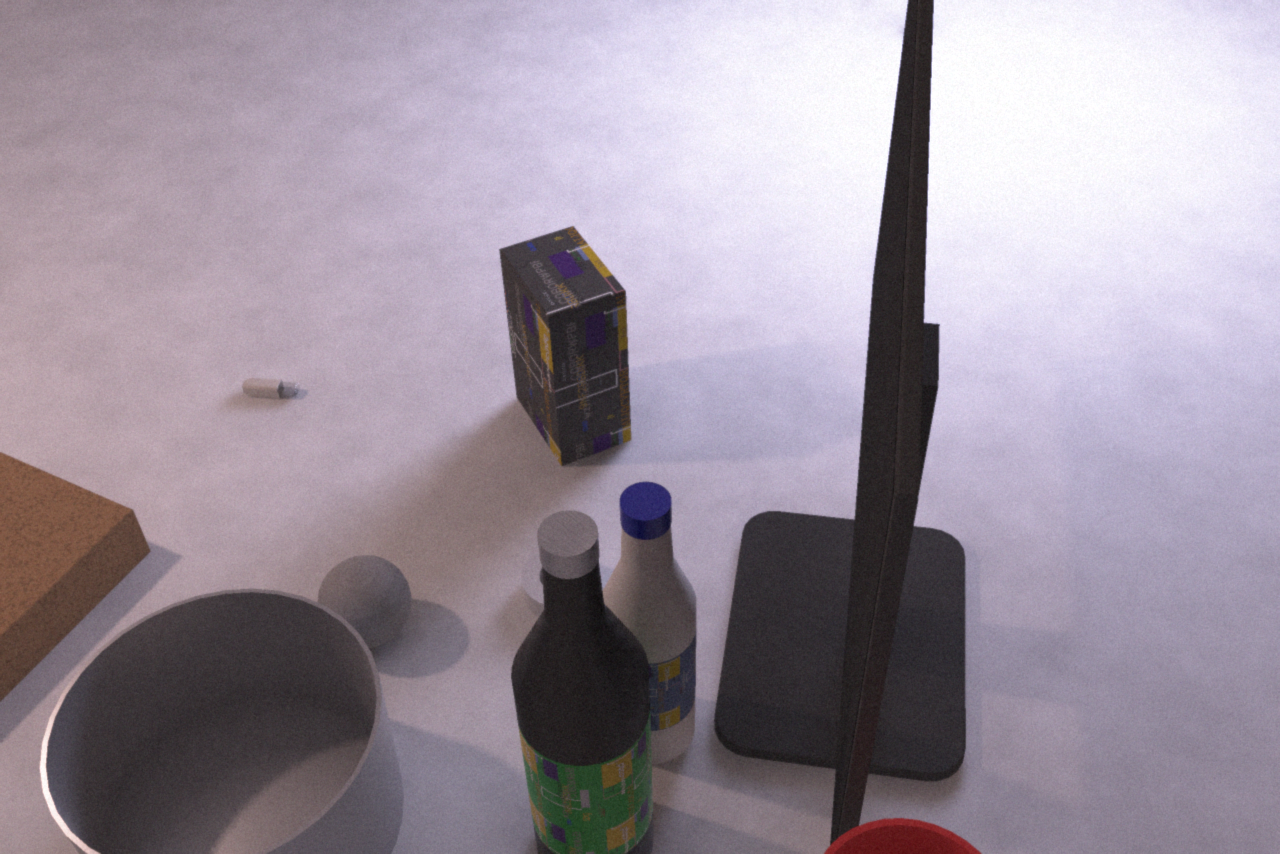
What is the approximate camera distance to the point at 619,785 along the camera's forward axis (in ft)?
2.52

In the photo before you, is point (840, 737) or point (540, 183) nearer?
point (840, 737)

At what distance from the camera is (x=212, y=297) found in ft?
4.20

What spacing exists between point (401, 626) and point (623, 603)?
228 millimetres

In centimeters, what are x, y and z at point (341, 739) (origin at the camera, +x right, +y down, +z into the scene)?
(-20.5, 21.4, 92.7)

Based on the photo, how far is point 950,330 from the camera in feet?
4.01

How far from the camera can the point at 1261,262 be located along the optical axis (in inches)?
50.56

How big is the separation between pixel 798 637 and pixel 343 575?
0.33 meters

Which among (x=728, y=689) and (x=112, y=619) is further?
(x=112, y=619)

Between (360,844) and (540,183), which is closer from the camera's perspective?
(360,844)

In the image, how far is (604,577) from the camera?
3.373 feet

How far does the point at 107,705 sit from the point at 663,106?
91.1cm

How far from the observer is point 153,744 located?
92.2cm

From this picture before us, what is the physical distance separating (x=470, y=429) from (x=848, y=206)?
473mm

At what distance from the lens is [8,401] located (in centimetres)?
118.3

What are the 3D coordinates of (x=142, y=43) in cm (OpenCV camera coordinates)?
(-60.2, -46.4, 163.3)

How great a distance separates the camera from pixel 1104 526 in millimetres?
1054
